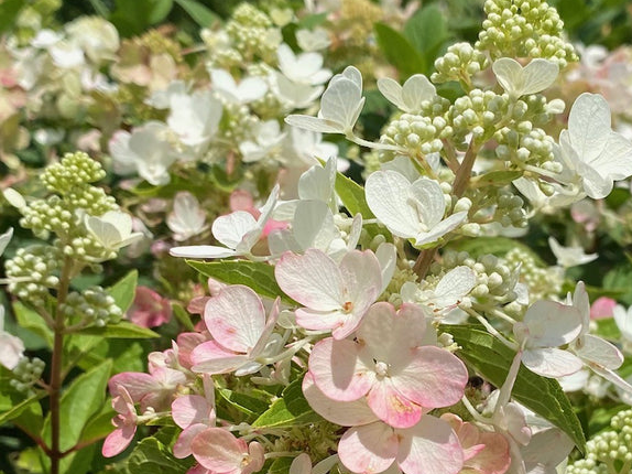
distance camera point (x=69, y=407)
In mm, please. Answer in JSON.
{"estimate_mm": 459}
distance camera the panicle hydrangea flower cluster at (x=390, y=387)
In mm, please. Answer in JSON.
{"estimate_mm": 315}
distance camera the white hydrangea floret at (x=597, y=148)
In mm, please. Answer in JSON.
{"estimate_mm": 340}
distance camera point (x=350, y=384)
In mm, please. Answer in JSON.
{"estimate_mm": 312}
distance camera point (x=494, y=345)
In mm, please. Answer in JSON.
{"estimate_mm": 337}
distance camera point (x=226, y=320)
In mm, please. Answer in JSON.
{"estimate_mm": 329}
